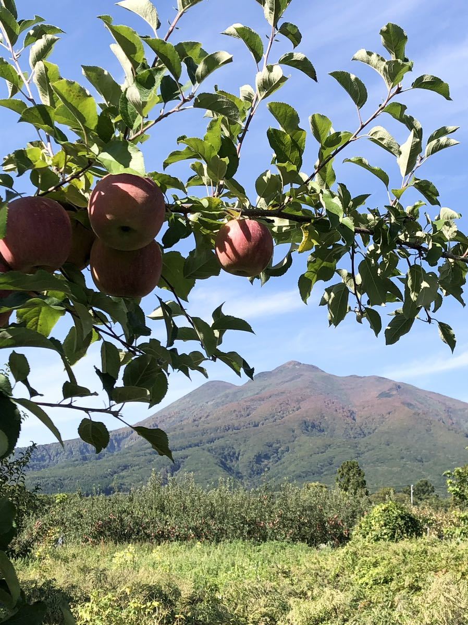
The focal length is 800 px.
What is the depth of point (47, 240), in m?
0.918
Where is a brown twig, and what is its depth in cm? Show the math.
Position in the image: (69, 178)
Edges: (39, 196), (94, 161)
Span in pixels = sqrt((94 - 39)^2 + (196 - 161)^2) = 65 px
True span: about 7.5 cm
Depth = focal length * true span / span in pixels = 800 * 7.5 / 65 = 92.3 cm
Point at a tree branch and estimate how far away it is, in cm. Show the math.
Position in the image: (256, 96)
Edges: (237, 155), (274, 27)
Span in pixels = sqrt((274 - 237)^2 + (155 - 27)^2) = 133 px
True span: about 17.6 cm
Depth = focal length * true span / span in pixels = 800 * 17.6 / 133 = 105.9 cm
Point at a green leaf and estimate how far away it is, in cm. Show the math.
Position in the image: (77, 102)
Edges: (60, 80), (95, 127)
Span in pixels = sqrt((95 - 60)^2 + (127 - 80)^2) = 59 px
True span: about 6.3 cm
Depth = focal length * true span / span in pixels = 800 * 6.3 / 59 = 85.4 cm
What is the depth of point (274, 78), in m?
1.034
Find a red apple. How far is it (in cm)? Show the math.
Position in the image: (126, 210)
Edges: (105, 177), (147, 244)
Span in pixels = sqrt((147 - 105)^2 + (244 - 177)^2) = 79 px
True span: about 8.9 cm
Depth = focal length * true span / span in pixels = 800 * 8.9 / 79 = 90.1 cm
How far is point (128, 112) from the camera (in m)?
0.886
